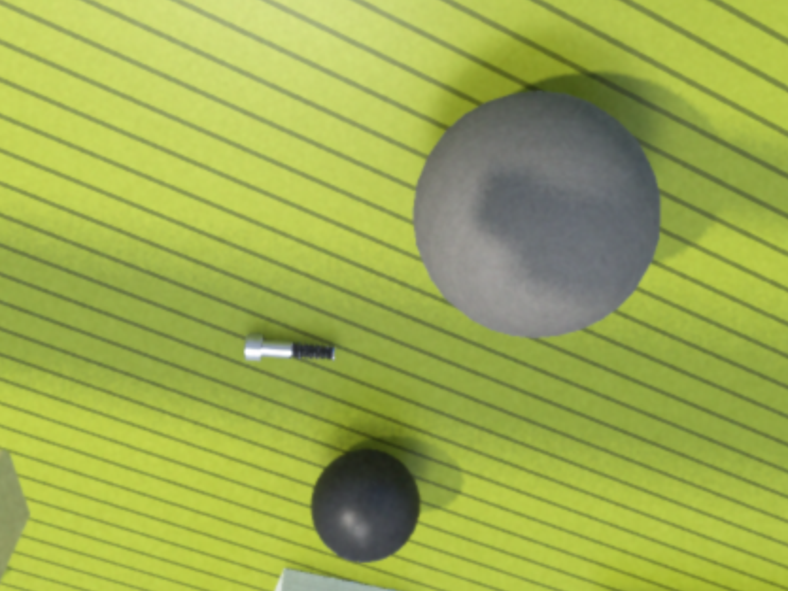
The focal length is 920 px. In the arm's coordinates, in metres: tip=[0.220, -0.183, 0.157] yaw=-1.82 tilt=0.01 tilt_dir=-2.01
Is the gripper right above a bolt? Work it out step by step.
Bolt: pixel (282, 350)
Where the gripper would land: (416, 27)
Gap right in the picture ≈ -0.044 m
Gap up in the picture ≈ -0.110 m
Picture right, in the arm's axes = (cos(yaw), sin(yaw)) = (cos(-1.82), sin(-1.82)) = (-0.247, -0.969)
Picture up, in the arm's axes = (-sin(yaw), cos(yaw)) = (0.969, -0.247)
Move = gap right × picture right + gap up × picture up = -0.044 × (-0.247, -0.969) + (-0.110) × (0.969, -0.247) = (-0.096, 0.070) m
Goal = tip + move = (0.220, -0.183) + (-0.096, 0.070) = (0.124, -0.113) m
Distance to move = √((-0.096)² + 0.070²) = 0.119 m
Lined up (within 0.02 m)? 0.119 ≥ 0.02, so no
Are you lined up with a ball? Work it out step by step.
Ball: pixel (537, 214)
Where the gripper would land: (416, 27)
Gap right in the picture ≈ 0.029 m
Gap up in the picture ≈ -0.024 m
Picture right, in the arm's axes = (cos(yaw), sin(yaw)) = (cos(-1.82), sin(-1.82)) = (-0.247, -0.969)
Picture up, in the arm's axes = (-sin(yaw), cos(yaw)) = (0.969, -0.247)
Move = gap right × picture right + gap up × picture up = 0.029 × (-0.247, -0.969) + (-0.024) × (0.969, -0.247) = (-0.030, -0.022) m
Goal = tip + move = (0.220, -0.183) + (-0.030, -0.022) = (0.190, -0.205) m
Distance to move = √((-0.030)² + (-0.022)²) = 0.037 m
Lined up (within 0.02 m)? 0.037 ≥ 0.02, so no
